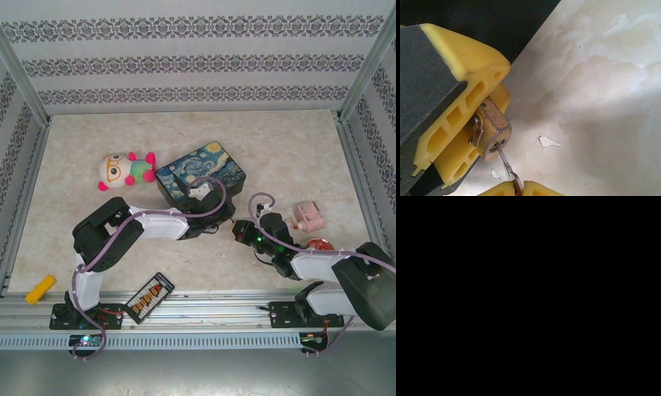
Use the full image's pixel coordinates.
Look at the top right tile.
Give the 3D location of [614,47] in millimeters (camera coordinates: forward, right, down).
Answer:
(116, 43, -26)

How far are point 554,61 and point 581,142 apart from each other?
5.5 centimetres

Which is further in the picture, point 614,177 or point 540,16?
point 540,16

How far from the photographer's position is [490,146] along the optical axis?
10.3 centimetres

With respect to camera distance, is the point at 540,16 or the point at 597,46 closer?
the point at 597,46

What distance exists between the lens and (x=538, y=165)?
0.428 feet

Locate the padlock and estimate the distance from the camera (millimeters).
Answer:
(492, 131), 99 millimeters

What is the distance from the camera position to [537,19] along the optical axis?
15.3 centimetres

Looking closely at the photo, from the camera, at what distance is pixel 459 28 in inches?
5.26

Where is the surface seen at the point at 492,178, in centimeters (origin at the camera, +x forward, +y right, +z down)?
(15.5, -2.8, 5.9)

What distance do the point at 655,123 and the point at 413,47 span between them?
0.337 feet

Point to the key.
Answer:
(506, 165)

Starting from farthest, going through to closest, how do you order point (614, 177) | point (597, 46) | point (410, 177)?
point (597, 46) → point (614, 177) → point (410, 177)

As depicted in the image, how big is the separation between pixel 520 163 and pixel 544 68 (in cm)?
6.4

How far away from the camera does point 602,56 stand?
0.119 metres

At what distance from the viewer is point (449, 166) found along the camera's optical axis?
102 millimetres

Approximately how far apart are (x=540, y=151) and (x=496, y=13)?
3.55 inches

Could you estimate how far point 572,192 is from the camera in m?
0.112

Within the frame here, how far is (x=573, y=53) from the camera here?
13.2 cm

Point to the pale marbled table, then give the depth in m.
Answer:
(614,88), 0.111 m
